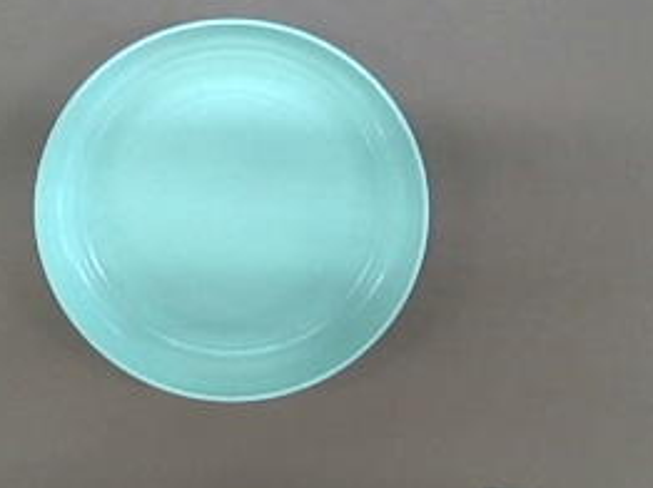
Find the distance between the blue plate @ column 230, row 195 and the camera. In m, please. 0.505 m
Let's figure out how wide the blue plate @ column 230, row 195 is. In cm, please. 19.7 cm
